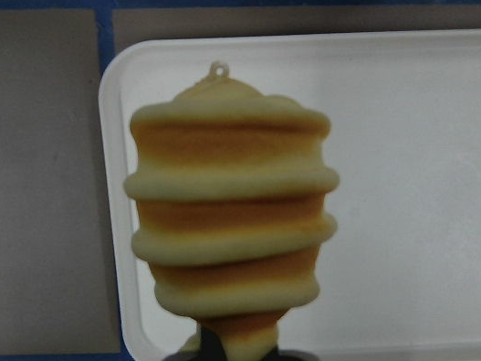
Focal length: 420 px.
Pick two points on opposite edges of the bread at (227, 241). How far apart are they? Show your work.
Real size ≈ 7.8 cm
Edges: (222, 343), (237, 80)
Size in pixels = √((237 − 222)² + (343 − 80)²) = 263 px
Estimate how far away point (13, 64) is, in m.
0.253
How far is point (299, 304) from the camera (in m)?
0.125
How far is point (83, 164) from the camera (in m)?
0.268
